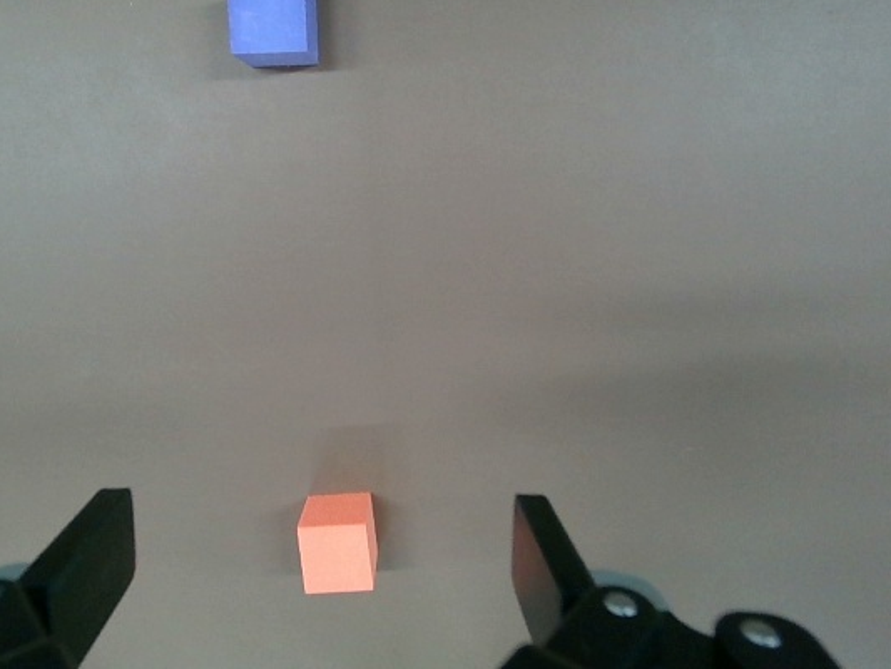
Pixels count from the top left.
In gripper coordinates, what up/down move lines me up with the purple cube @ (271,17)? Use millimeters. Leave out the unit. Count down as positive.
-212

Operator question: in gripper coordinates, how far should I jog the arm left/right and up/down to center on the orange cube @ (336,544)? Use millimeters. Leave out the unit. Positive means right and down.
-16, 220

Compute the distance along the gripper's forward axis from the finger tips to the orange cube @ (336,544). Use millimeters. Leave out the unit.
369

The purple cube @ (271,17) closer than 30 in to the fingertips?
Yes

